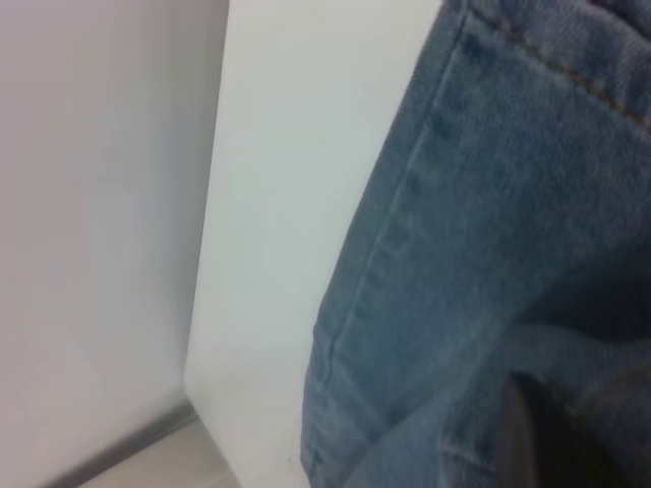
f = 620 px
Question: Distance of the surface at 554,128 from camera < 30cm? True or false?
Answer: True

Question: Estimate the distance that separates the surface at 258,189 and the surface at 554,128.
Answer: It comes to 22.7cm.

Question: What's the camera depth reading for the surface at 520,182?
Answer: The depth is 18.9cm.

Question: Please compare the surface at 68,403 and the surface at 614,221 and say which is nearer to the camera.
Answer: Should be the surface at 614,221.

Question: Roughly how far is the surface at 614,221 from the surface at 520,182 in the actual scene?
Answer: Close to 2.9cm.

Question: What is the depth value of the surface at 258,189?
Answer: About 37.5cm.

Question: Let me know the depth of the surface at 44,142.
Answer: 34.6cm or so.

